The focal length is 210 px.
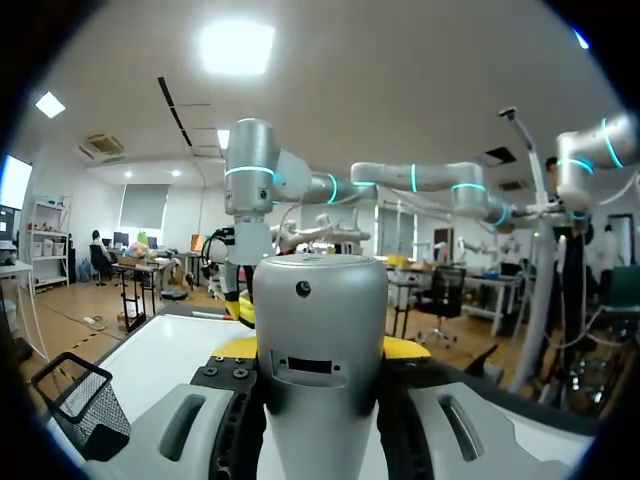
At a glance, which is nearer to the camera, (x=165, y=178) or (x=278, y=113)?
(x=278, y=113)

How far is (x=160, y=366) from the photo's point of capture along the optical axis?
23.5 cm

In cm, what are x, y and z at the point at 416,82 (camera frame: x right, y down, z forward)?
(88.8, -160.5, 144.8)

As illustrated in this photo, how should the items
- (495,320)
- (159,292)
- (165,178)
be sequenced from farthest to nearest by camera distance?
1. (165,178)
2. (159,292)
3. (495,320)

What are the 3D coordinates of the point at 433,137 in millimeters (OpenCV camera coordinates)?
(1518, -1543, 2398)

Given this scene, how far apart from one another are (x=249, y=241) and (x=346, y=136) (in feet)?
9.651

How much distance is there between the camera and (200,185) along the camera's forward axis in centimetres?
405.1

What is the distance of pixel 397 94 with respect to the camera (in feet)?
5.613

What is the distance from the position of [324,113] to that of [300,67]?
2.728 feet

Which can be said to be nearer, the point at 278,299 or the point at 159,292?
the point at 278,299

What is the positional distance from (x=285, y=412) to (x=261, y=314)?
43mm

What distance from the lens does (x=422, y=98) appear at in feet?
5.497

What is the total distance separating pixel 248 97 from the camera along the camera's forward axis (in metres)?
1.846

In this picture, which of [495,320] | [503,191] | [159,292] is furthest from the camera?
[503,191]

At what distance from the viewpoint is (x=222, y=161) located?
338.3cm

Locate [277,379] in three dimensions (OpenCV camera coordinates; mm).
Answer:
(-18, 49, 67)

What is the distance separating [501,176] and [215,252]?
5.748m

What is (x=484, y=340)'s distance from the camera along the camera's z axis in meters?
1.922

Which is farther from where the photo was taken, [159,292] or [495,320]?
[159,292]

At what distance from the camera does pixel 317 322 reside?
0.064 meters

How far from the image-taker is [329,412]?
6.3cm

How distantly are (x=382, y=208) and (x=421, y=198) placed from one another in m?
0.982

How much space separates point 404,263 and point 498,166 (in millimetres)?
2915
